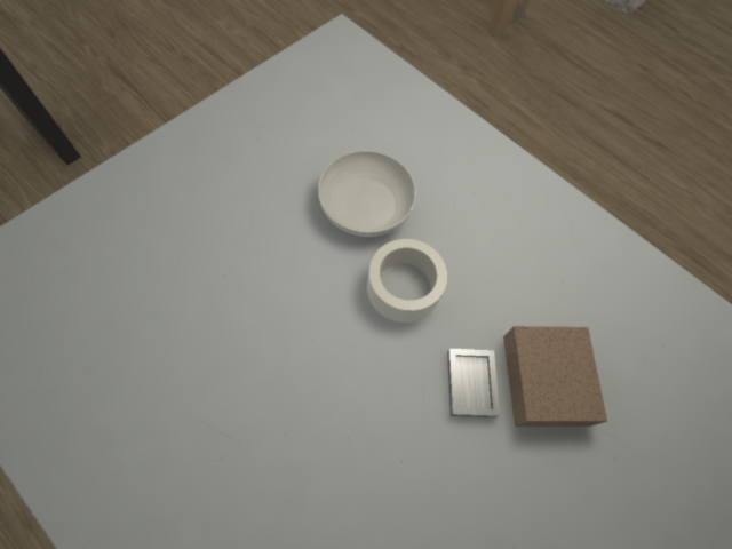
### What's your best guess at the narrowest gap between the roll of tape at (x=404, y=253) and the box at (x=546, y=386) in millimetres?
about 98 mm

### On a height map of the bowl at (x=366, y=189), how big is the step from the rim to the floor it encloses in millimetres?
about 36 mm

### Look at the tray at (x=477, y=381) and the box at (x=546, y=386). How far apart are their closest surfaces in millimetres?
about 20 mm

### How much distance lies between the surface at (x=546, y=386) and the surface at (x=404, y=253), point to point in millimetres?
about 245 mm

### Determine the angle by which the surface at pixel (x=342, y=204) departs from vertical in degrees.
about 88°

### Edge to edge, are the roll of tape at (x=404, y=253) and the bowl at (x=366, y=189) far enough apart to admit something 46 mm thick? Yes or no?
no

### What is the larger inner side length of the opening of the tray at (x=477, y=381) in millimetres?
about 67 mm

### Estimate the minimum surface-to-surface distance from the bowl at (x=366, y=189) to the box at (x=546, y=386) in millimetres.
about 204 mm

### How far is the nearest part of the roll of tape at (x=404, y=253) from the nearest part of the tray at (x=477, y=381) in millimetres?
about 55 mm

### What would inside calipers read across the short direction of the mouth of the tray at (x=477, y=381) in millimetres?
about 43 mm

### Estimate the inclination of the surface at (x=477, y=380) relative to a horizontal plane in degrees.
about 0°

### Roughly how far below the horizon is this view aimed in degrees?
about 65°

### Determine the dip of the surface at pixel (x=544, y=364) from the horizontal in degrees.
about 0°

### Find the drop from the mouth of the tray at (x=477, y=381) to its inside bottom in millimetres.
about 8 mm

